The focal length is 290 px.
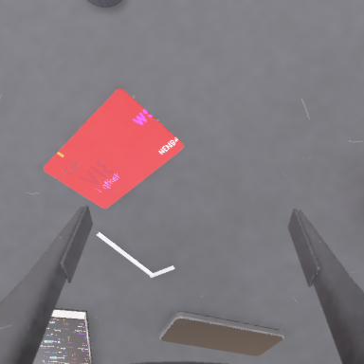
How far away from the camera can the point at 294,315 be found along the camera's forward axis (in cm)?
33.8

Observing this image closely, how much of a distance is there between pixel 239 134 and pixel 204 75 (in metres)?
0.044

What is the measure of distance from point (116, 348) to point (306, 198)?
0.343 m

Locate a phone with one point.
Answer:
(220, 334)

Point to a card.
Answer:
(113, 151)

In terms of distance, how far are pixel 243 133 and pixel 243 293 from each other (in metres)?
0.196

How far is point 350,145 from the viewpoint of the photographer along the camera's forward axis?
0.188 m

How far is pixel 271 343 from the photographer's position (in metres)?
0.371

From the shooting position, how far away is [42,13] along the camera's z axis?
143 mm

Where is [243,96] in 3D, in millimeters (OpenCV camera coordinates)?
(35, -50, 168)

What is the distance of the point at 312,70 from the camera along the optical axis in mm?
158

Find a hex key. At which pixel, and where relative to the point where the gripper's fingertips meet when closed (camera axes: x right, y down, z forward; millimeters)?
(133, 259), offset (-48, 55, 141)

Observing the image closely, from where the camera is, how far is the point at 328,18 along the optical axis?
141 millimetres

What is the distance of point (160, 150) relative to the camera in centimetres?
19.2

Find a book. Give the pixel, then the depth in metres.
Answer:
[58, 336], 0.360 metres

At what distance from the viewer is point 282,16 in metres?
0.141

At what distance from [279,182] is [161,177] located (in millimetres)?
85

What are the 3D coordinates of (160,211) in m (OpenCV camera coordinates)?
(-0.017, 0.023, 0.231)
